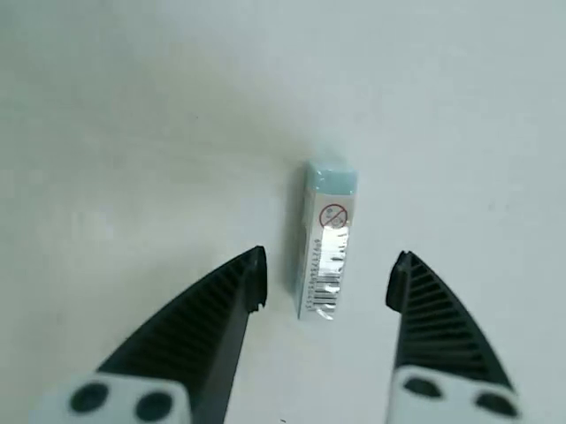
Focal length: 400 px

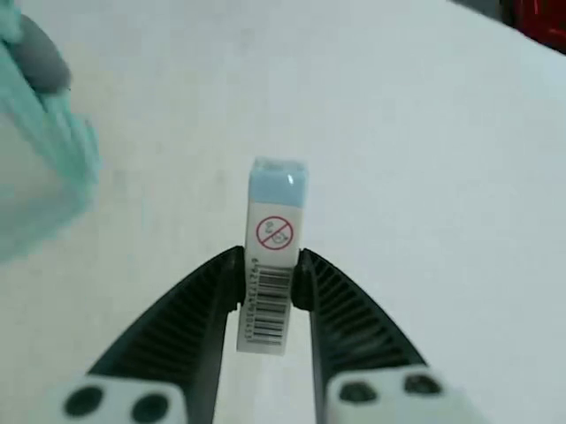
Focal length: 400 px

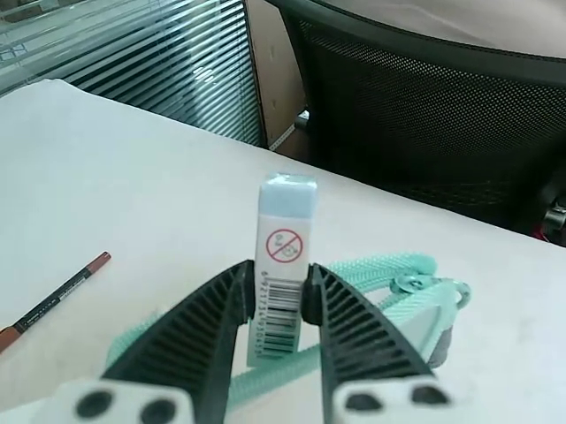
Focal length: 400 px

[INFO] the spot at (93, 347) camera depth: 33.1cm
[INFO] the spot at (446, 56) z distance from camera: 37.9cm
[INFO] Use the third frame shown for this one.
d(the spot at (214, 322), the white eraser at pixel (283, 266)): 3.5cm
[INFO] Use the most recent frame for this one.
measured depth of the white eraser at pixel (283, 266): 13.2cm
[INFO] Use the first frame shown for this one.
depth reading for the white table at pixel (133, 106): 15.3cm
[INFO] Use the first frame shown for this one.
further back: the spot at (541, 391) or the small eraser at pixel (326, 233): the spot at (541, 391)
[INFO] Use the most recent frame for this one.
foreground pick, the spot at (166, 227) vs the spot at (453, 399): the spot at (453, 399)
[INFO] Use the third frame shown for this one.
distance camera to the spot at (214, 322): 10.3cm
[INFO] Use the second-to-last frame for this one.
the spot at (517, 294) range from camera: 38.8cm
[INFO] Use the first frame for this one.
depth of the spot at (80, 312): 17.8cm
